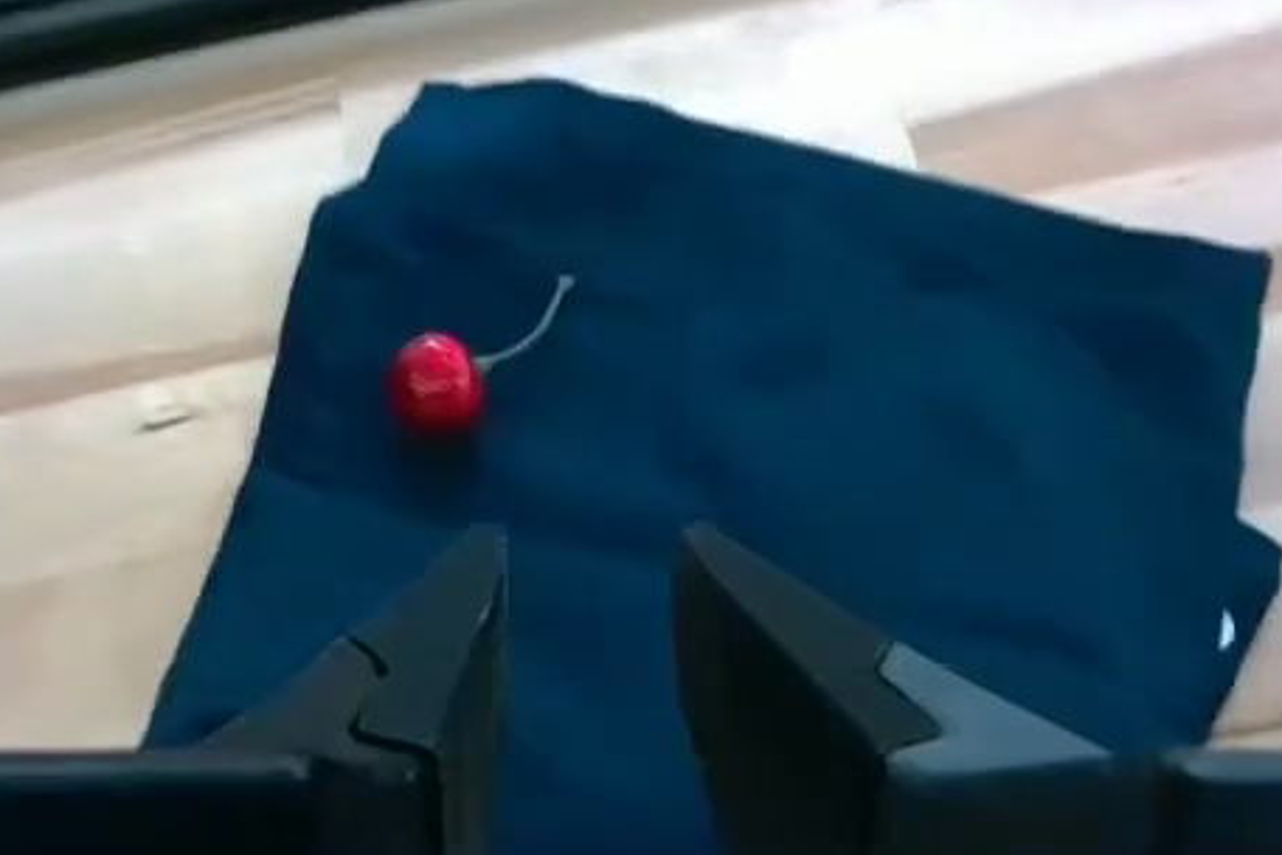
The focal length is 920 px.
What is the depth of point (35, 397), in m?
0.23
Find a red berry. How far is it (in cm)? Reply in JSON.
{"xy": [434, 378], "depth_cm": 20.6}
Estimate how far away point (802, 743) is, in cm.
7.0
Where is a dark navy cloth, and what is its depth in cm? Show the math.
Position in the image: (797, 406)
Edge pixels: (259, 429), (1237, 668)
Size in the image = sqrt((1237 - 259)^2 + (668 - 429)^2) = 1007 px
True size ≈ 22.0 cm
Depth = focal length * true size / size in the image = 920 * 22.0 / 1007 = 20.1 cm
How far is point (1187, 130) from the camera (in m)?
0.23
